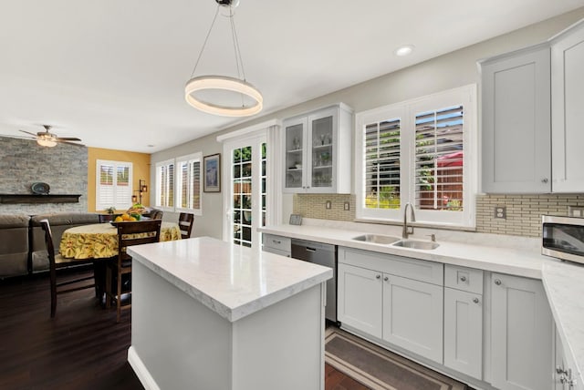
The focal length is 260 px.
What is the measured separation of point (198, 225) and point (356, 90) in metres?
4.08

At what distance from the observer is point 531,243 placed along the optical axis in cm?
188

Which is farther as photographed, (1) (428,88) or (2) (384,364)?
(1) (428,88)

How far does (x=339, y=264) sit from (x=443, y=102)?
1.71 metres

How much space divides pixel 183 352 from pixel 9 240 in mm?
4027

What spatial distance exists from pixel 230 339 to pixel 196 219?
4.85 m

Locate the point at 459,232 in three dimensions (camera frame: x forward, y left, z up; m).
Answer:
(2.20, -1.42, -0.32)

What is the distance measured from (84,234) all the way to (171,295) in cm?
204

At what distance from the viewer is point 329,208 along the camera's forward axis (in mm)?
3186

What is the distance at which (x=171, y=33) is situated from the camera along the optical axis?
78.9 inches

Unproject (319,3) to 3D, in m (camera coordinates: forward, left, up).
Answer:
(1.71, -0.18, 1.26)

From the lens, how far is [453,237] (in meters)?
2.22

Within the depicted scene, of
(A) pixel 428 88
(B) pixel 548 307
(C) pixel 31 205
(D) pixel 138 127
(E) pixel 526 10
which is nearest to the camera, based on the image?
(B) pixel 548 307

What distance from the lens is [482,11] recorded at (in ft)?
5.82

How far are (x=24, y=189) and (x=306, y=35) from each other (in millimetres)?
7237

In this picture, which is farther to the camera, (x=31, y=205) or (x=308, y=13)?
(x=31, y=205)

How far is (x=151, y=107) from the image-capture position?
12.0ft

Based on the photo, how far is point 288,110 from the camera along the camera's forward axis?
3674 mm

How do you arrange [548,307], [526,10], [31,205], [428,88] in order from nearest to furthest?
[548,307], [526,10], [428,88], [31,205]

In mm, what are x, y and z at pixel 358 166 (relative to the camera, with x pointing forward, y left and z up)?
(2871, -732, 318)

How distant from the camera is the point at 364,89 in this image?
2.87m

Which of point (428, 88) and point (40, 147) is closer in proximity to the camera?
point (428, 88)

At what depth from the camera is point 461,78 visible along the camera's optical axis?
2.22 metres
